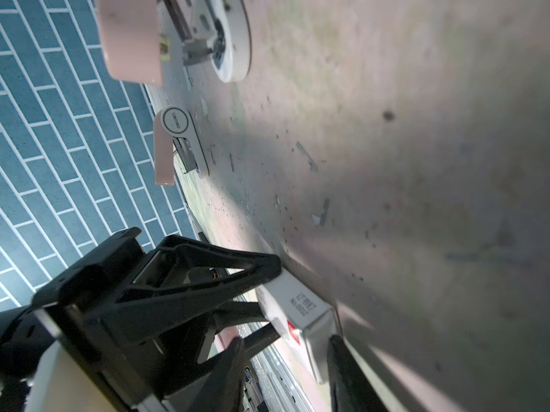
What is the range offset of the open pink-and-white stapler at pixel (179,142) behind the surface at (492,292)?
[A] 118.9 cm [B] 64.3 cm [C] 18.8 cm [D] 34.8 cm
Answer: [C]
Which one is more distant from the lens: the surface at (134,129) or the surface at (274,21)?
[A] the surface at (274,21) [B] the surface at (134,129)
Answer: [B]
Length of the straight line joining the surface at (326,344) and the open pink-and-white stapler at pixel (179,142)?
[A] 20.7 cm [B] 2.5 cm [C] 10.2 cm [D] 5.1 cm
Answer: [A]
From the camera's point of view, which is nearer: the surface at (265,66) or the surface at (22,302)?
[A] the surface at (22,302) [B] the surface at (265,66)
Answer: [B]
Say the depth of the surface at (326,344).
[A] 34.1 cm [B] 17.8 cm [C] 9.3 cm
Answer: [C]
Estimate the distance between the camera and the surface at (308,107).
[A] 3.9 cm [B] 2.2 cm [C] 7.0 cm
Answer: [C]
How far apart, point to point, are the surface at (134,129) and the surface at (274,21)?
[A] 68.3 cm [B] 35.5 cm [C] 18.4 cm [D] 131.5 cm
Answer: [A]
